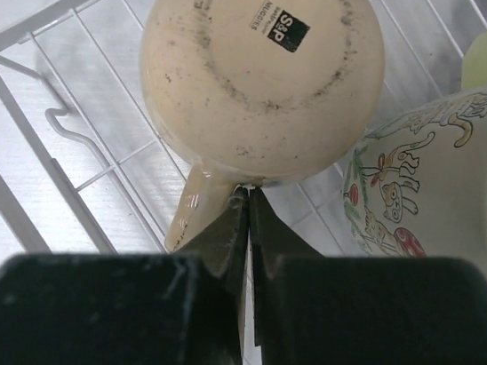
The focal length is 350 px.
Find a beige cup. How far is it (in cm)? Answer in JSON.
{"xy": [262, 50], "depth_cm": 10.8}
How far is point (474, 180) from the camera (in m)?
0.105
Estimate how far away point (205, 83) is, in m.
0.107
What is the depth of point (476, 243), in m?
0.101
